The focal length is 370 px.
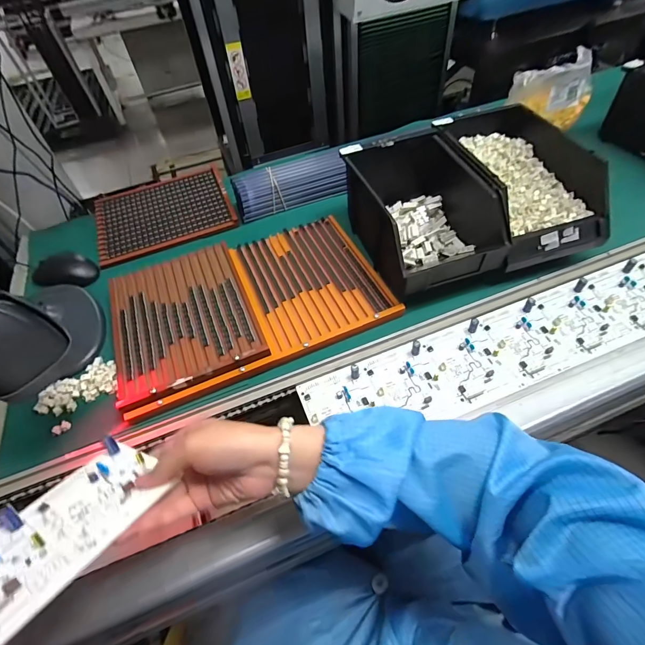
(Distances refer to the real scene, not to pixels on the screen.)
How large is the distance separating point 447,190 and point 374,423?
41.5cm

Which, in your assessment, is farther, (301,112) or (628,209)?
(301,112)

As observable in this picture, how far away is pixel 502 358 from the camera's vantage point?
46.5 centimetres

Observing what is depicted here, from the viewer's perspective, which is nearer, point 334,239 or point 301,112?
point 334,239

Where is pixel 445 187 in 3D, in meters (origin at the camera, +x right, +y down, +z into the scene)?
(0.190, -0.209, 0.575)

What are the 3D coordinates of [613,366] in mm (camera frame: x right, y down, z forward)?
(363, 55, 465)

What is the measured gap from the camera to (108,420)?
44.3cm

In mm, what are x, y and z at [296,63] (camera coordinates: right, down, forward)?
(-72, -719, 1032)

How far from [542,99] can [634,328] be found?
42.7cm

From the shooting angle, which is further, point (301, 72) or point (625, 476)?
point (301, 72)

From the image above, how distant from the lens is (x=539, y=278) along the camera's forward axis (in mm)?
531

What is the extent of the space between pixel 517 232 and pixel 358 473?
404mm

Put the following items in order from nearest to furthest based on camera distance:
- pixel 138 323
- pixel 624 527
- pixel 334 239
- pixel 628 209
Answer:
pixel 624 527 < pixel 138 323 < pixel 334 239 < pixel 628 209

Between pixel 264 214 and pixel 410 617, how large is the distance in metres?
0.60

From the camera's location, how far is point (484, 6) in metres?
1.06

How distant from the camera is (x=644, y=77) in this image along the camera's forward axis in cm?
68.2

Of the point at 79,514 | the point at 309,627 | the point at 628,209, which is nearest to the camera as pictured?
the point at 79,514

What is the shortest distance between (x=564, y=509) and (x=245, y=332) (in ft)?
1.20

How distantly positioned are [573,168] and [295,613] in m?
0.69

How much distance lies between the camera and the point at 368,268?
55.2cm

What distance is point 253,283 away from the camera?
54.6 cm

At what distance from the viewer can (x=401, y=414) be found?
330mm

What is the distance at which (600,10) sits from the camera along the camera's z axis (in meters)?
1.19
